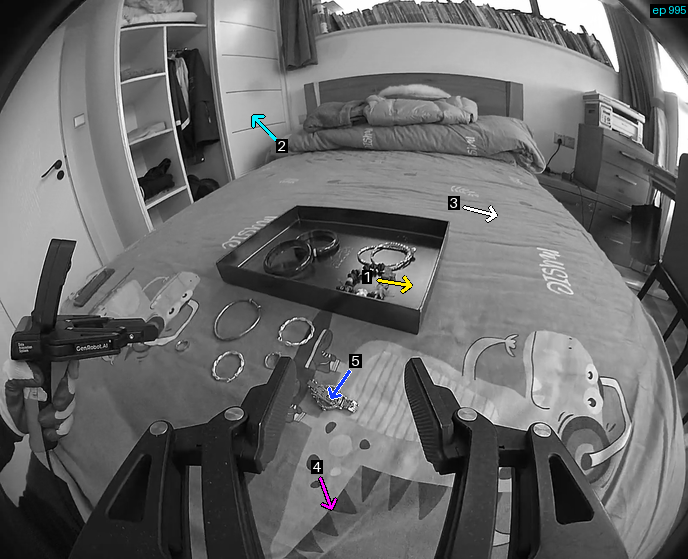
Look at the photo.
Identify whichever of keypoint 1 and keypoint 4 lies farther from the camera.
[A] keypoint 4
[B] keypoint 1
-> B
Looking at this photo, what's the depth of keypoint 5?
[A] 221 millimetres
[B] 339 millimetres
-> A
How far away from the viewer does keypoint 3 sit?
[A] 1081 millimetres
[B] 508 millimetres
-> B
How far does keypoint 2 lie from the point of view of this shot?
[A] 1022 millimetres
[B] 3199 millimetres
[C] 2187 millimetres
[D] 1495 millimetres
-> D
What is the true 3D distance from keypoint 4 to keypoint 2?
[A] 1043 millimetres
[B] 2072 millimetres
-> B
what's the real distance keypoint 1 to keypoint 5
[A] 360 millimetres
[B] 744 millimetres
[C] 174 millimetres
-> C
